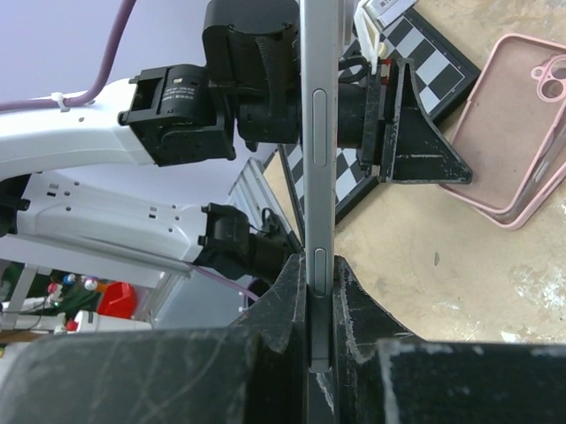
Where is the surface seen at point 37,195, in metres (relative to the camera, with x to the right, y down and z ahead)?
(-0.261, -0.017, 0.438)

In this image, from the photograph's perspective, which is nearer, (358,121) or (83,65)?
(358,121)

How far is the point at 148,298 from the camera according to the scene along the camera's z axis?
1.199m

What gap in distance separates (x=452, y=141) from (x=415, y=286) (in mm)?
155

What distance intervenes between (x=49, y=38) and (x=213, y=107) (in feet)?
1.473

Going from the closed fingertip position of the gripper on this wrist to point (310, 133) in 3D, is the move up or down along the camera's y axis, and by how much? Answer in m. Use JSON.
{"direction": "up", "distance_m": 0.046}

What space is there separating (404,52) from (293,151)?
9.57 inches

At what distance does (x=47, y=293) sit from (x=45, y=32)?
3.935 ft

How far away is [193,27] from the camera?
0.657 meters

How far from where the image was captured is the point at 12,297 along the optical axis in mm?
1110

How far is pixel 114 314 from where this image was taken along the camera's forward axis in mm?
1330

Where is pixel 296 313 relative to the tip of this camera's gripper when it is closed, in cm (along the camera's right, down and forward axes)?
(-1.1, -0.5, -5.9)

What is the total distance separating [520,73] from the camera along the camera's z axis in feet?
1.048

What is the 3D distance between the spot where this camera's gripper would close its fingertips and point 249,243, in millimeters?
404

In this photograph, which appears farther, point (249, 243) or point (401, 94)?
point (249, 243)

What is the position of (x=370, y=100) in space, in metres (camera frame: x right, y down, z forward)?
(0.070, -0.089, 0.302)

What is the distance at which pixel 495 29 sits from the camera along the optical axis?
1.353 feet

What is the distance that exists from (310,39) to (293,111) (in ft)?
0.813

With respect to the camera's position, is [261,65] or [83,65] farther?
[83,65]

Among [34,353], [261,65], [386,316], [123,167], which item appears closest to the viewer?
[34,353]

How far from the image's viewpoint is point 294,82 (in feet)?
1.008

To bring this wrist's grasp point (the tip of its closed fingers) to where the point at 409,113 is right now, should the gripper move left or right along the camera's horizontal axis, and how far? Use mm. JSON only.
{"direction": "right", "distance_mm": 90}

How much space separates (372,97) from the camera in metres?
0.301

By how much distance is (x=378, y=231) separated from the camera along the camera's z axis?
1.526ft

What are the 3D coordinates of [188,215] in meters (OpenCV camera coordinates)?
(-0.119, 0.004, 0.508)

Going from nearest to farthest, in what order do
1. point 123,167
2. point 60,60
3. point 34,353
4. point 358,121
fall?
point 34,353 → point 358,121 → point 60,60 → point 123,167

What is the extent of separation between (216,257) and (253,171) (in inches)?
12.95
